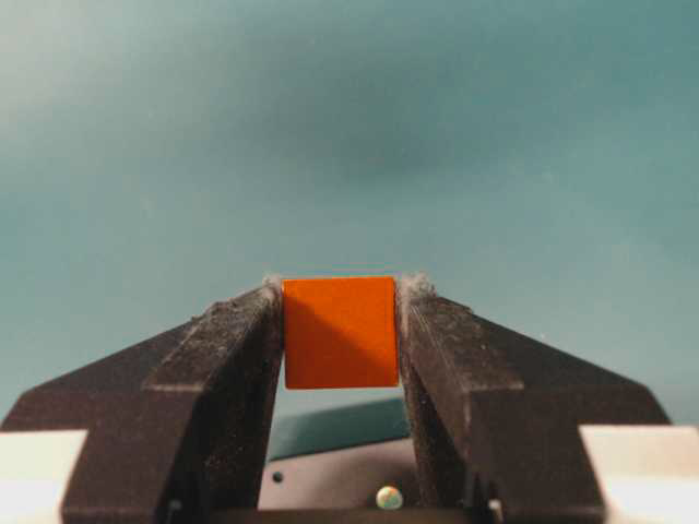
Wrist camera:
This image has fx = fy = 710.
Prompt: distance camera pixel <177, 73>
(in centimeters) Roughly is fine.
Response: 33

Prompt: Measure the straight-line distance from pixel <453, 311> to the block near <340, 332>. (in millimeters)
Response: 36

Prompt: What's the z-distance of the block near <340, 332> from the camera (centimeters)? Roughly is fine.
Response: 15

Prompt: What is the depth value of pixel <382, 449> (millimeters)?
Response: 302

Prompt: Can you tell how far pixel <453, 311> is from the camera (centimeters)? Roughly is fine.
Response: 13

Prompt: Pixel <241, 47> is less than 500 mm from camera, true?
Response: Yes

